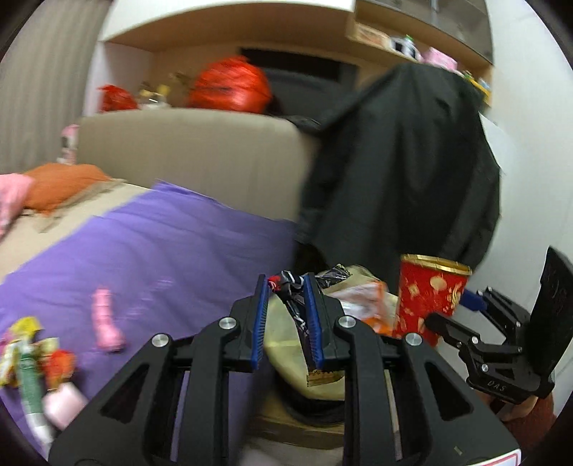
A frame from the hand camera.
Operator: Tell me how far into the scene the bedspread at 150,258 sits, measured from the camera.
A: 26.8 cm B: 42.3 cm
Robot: B
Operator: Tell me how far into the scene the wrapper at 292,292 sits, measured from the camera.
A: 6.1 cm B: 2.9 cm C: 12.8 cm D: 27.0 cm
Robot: C
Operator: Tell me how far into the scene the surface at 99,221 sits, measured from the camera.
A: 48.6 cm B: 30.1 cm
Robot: A
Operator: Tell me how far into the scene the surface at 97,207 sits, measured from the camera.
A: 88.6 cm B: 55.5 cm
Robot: B
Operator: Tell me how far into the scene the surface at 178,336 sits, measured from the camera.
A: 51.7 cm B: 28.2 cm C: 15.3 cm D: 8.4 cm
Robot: B
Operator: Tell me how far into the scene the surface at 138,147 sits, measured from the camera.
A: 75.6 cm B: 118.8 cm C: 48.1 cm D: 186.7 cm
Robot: A
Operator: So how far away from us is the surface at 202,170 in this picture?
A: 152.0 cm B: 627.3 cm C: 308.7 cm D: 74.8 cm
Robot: D
